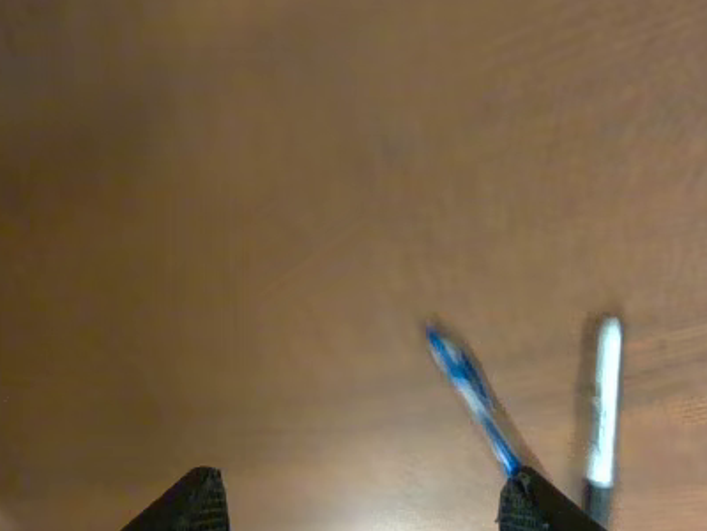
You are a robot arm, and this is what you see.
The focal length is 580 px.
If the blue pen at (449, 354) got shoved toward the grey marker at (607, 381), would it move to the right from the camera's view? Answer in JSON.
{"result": "yes"}
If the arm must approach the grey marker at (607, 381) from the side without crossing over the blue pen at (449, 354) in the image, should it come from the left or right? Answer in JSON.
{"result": "right"}
